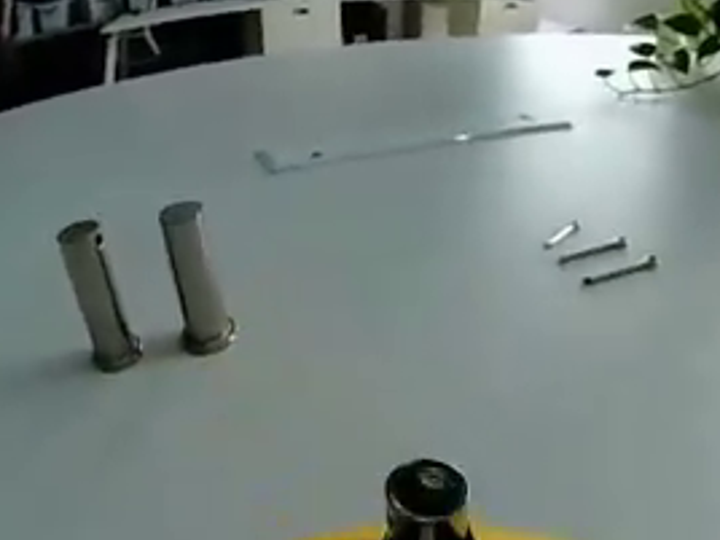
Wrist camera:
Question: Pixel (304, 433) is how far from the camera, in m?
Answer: About 0.202m from the camera.

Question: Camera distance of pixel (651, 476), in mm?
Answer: Maybe 169mm.

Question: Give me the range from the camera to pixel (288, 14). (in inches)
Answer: About 105.6in from the camera.

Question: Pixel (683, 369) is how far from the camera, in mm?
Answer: Close to 214mm.

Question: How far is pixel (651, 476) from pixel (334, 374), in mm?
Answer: roughly 130mm

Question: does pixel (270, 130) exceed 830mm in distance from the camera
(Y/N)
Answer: N

